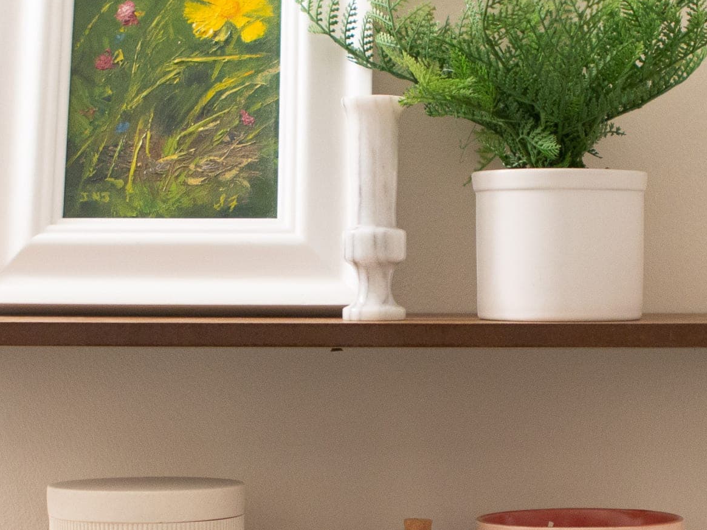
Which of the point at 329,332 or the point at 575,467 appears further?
the point at 575,467

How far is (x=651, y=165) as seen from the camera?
0.85 m

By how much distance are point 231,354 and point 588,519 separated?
0.29 m

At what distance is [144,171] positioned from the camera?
0.81 metres

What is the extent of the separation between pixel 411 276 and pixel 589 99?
193 mm

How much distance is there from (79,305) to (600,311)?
0.35m

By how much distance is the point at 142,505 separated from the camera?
28.8 inches

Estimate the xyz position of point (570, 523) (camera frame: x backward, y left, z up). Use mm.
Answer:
(-808, -156, -186)

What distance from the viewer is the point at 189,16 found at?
32.6 inches

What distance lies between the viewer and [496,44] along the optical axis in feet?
2.44

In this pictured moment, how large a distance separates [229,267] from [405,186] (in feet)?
0.50

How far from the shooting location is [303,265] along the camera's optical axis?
788 mm

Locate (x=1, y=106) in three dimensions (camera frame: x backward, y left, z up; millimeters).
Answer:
(-806, 253, 114)

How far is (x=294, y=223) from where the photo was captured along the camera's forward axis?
2.61ft

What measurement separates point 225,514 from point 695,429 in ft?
1.17

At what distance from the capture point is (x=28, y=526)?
2.78ft

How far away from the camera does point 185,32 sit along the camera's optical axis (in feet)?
2.71

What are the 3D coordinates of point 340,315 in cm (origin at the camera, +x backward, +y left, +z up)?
(-77, 1, -3)

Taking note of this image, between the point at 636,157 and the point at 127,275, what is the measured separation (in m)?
0.39

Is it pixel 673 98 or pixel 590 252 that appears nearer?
pixel 590 252

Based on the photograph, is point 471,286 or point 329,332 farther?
point 471,286
